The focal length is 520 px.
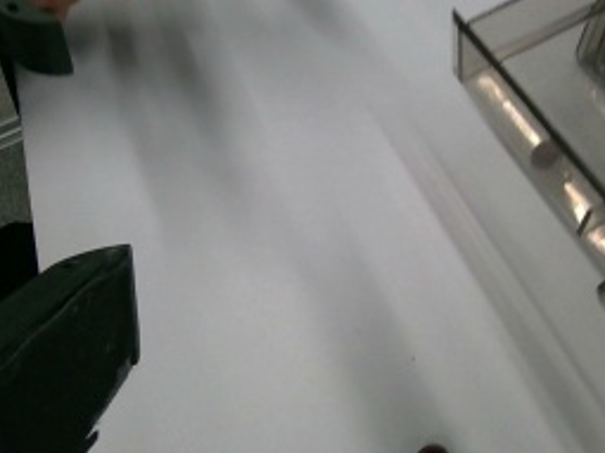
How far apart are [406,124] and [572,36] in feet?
0.294

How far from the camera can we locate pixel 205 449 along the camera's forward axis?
18.6 cm

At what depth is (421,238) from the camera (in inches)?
8.04

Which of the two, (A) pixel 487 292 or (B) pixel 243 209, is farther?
(B) pixel 243 209

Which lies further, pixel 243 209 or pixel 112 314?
pixel 243 209

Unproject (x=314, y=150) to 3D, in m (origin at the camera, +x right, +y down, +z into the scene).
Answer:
(0.006, -0.035, 0.235)

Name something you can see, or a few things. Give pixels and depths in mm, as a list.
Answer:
- drawer [551, 162]: 151 mm

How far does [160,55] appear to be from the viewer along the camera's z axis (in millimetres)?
285

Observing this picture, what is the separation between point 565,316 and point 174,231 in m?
0.162

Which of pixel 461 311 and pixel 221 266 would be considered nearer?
pixel 461 311

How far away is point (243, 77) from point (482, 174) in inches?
5.13

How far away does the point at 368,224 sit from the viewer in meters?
0.212

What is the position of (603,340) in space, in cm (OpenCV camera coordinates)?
(10.4, 3.9, 17.2)

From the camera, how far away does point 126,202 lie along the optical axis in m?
0.244

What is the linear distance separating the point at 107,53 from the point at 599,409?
0.955ft

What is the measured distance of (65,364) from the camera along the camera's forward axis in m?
0.064

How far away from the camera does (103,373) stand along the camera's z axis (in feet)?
0.240

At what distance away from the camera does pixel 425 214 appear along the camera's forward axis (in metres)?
0.208
